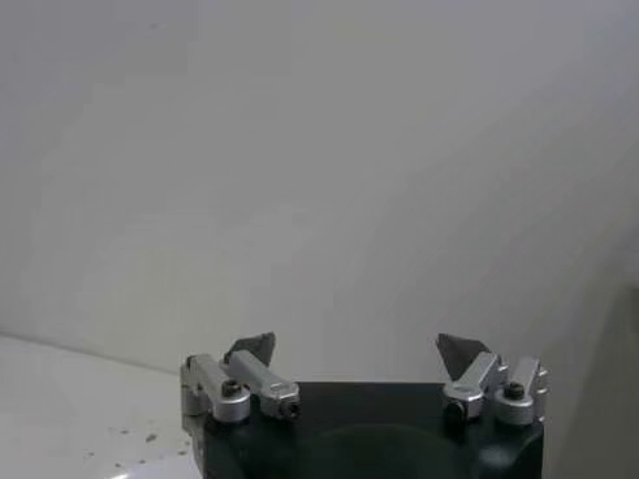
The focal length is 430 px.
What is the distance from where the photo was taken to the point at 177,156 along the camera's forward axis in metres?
0.589

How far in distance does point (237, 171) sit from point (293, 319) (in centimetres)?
21.5

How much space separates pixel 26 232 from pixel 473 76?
2.105 feet

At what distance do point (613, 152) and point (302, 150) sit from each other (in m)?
0.405

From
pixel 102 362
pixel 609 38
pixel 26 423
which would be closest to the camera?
pixel 26 423

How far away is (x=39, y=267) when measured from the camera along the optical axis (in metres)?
0.619

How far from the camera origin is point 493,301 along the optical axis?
576mm

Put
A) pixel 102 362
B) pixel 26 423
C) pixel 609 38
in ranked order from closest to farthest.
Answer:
pixel 26 423
pixel 609 38
pixel 102 362

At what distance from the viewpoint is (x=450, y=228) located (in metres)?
0.569

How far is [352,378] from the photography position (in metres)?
0.602

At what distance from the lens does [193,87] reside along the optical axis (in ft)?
1.898

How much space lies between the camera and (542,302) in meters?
0.571

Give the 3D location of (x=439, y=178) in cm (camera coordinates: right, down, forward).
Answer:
(15.8, -8.0, 56.4)

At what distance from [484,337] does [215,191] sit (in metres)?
0.419

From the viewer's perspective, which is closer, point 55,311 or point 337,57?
point 337,57

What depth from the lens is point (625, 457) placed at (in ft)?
1.919

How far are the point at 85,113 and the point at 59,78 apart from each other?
5.8 cm

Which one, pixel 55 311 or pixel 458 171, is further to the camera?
pixel 55 311

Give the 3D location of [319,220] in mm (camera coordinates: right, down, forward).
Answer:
(1, -25, 582)

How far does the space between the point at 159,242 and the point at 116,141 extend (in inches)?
5.82

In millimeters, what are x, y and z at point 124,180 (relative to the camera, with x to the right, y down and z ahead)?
(-265, -81, 598)

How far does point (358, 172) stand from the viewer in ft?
1.874

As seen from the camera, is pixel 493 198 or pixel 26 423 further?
pixel 493 198
